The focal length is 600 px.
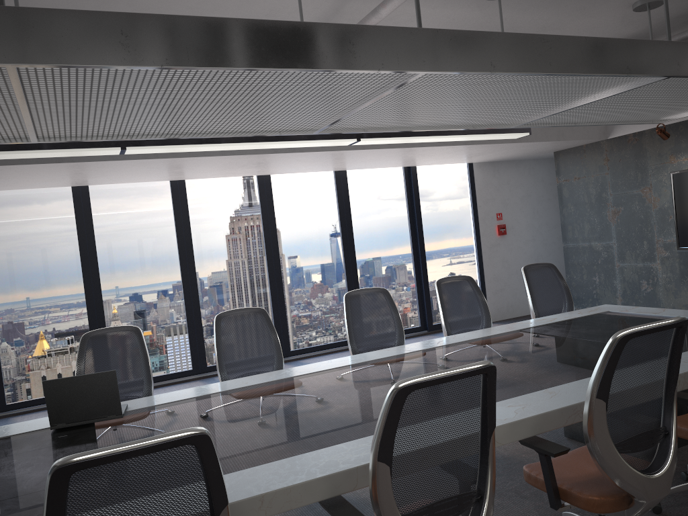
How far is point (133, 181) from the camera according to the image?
23.3ft

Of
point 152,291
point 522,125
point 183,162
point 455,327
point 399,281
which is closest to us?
point 522,125

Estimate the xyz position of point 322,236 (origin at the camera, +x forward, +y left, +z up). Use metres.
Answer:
(8.46, 0.31, 0.31)

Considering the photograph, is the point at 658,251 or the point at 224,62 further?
the point at 658,251

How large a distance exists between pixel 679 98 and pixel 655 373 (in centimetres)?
257

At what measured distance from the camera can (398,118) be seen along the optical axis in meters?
3.77

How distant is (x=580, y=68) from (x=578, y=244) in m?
6.21

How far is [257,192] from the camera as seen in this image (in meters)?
8.08

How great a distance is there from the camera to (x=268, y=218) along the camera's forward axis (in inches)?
320

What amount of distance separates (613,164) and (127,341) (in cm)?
674

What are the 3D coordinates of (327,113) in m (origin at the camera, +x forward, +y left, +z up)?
(3.38, 0.09, 0.82)

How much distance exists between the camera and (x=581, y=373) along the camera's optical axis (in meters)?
3.18

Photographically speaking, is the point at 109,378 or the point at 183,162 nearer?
the point at 109,378

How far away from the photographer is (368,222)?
28.7 feet

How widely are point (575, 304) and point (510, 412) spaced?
6875mm

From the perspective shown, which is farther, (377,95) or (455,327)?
(455,327)

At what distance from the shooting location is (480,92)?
3274mm

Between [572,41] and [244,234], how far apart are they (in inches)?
222

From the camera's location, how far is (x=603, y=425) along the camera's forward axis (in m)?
2.29

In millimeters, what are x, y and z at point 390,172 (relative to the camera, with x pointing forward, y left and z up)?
(8921, -689, 1283)

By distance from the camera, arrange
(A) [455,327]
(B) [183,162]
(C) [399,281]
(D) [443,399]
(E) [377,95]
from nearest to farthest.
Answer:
(D) [443,399], (E) [377,95], (A) [455,327], (B) [183,162], (C) [399,281]

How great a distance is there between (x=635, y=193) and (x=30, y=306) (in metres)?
7.64

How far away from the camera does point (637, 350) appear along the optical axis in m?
2.35
